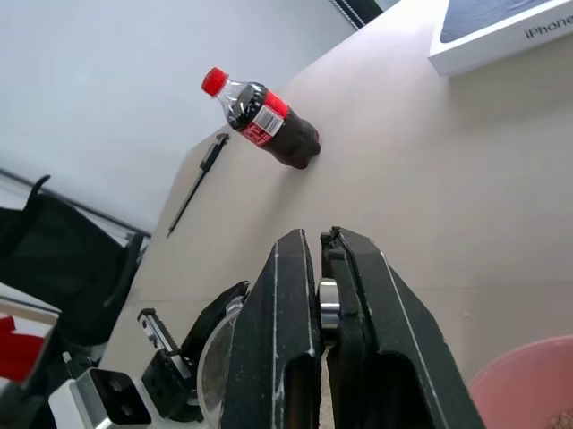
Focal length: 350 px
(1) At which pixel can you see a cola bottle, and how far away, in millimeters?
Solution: (x=266, y=119), 387 mm
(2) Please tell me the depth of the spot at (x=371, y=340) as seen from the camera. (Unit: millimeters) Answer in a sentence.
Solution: The image puts the spot at (x=371, y=340) at a depth of 60 mm.
